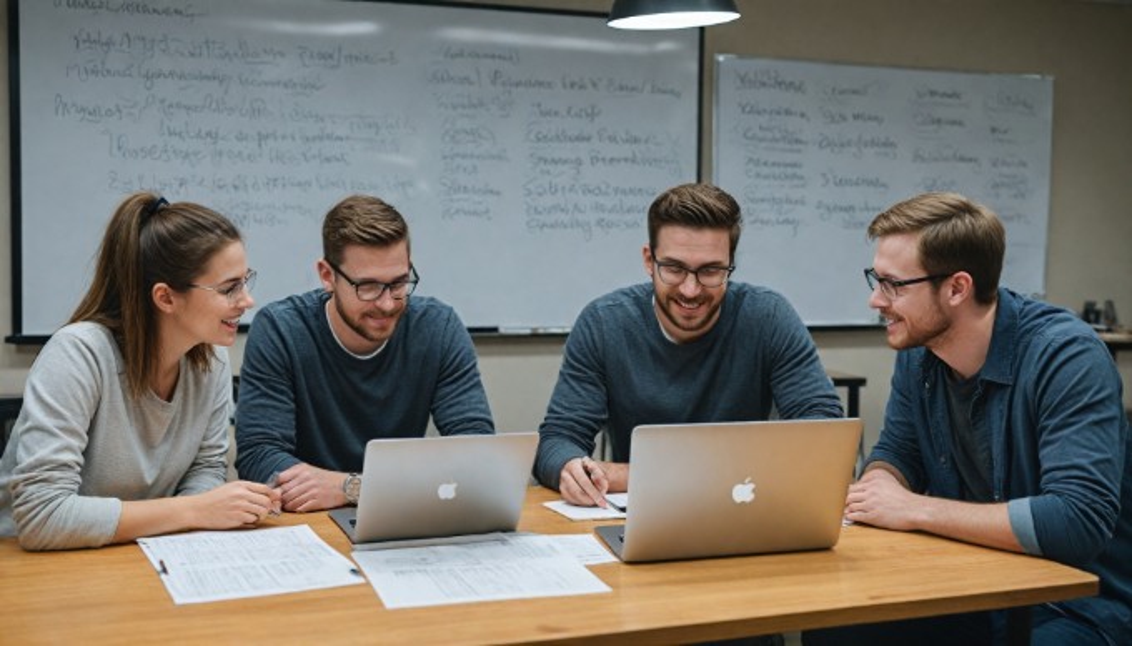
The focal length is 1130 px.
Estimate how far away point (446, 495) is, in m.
1.748
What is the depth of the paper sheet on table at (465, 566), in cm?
164.2
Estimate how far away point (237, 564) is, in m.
1.658
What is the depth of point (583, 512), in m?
2.062
